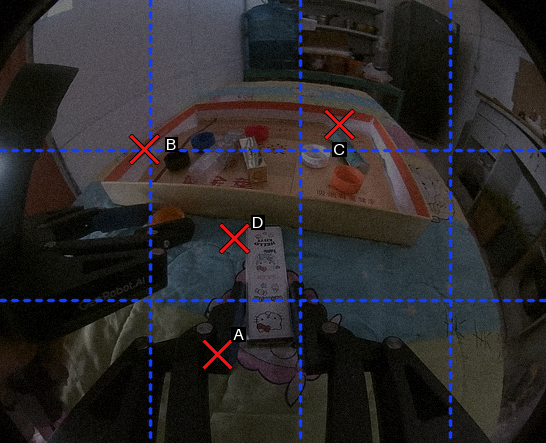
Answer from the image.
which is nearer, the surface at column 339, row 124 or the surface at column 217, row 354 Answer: the surface at column 217, row 354
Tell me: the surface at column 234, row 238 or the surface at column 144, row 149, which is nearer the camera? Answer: the surface at column 234, row 238
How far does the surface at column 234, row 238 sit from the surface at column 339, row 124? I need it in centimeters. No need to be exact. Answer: 25 cm
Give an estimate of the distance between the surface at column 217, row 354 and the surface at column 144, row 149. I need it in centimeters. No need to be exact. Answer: 25 cm
